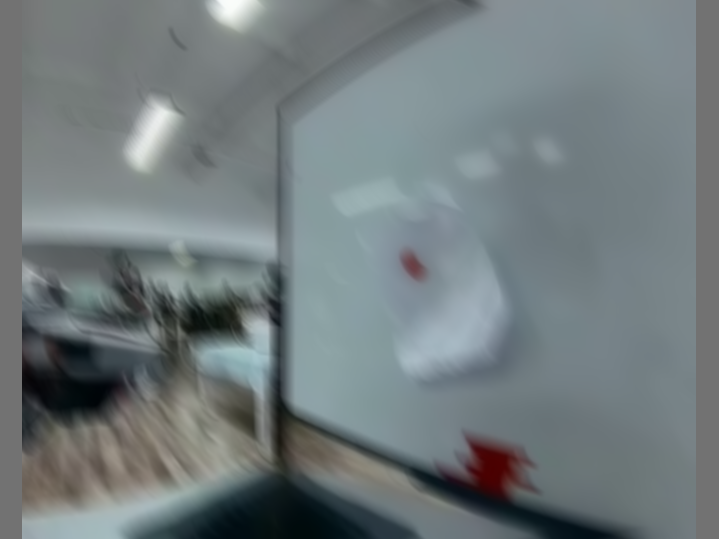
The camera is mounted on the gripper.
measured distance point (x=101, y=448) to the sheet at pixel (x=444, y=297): 265.4 cm.
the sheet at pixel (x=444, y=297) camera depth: 47.0 cm.
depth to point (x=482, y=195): 46.0 cm.
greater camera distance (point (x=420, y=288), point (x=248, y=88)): Point (x=248, y=88).
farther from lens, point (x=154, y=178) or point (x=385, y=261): Point (x=154, y=178).
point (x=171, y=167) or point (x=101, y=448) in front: Point (x=101, y=448).
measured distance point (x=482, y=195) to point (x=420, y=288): 18.6 cm.
